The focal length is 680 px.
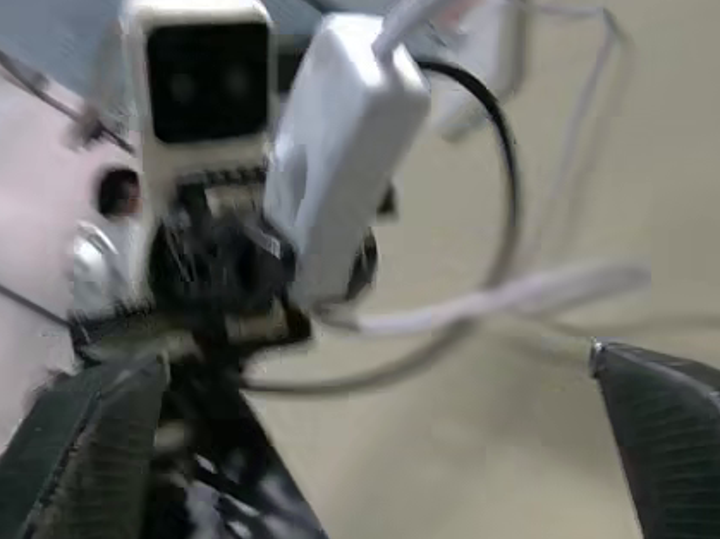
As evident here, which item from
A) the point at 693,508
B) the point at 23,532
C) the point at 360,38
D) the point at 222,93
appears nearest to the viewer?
the point at 23,532

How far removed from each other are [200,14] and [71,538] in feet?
0.578

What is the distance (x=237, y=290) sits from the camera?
0.162m

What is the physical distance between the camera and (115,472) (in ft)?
0.253

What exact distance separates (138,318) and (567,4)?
1.578 feet

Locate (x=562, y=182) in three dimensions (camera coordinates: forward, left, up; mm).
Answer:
(424, -123, 52)

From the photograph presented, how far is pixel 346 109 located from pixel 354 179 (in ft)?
0.044

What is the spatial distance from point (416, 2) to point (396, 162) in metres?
0.027

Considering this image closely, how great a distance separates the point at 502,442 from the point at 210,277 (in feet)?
0.693

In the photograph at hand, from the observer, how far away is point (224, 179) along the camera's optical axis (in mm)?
223

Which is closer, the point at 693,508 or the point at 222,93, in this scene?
the point at 693,508

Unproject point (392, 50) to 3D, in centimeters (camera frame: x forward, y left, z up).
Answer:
(11.7, -0.5, 3.7)

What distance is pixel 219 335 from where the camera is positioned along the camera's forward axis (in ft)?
0.687

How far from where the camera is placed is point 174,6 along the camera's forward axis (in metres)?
0.205

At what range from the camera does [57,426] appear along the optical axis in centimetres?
7.0

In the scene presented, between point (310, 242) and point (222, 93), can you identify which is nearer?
point (310, 242)

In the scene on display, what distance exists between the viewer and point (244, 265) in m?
0.156

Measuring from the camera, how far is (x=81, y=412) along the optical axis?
0.072 meters

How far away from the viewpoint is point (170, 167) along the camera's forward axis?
223 millimetres

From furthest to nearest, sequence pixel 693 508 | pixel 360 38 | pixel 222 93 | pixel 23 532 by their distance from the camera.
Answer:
pixel 222 93, pixel 360 38, pixel 693 508, pixel 23 532

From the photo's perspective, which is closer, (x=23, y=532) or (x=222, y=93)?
(x=23, y=532)

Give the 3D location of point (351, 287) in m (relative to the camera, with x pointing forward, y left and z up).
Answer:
(0.152, 0.002, -0.004)
